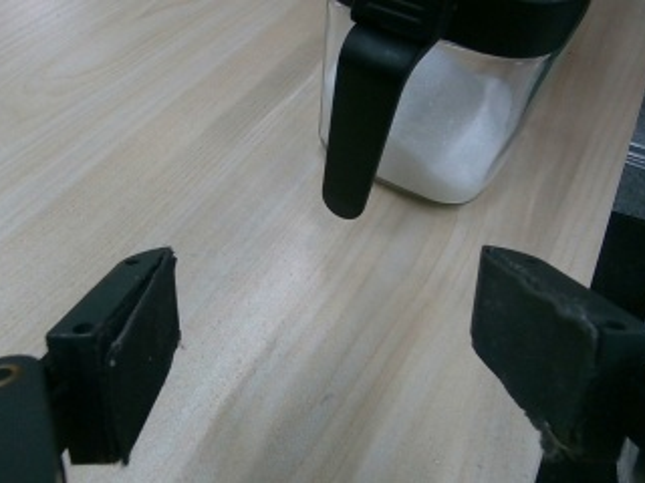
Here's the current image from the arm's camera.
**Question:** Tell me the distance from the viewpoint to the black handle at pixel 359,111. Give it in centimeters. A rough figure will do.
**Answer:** Around 12 cm

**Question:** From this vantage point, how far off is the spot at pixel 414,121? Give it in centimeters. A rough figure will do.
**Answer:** Around 15 cm

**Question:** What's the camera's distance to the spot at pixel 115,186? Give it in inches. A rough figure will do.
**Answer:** Around 7 in

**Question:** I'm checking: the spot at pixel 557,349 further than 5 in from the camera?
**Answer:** No

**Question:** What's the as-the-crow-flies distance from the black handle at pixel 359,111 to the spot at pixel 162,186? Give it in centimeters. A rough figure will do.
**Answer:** Around 10 cm

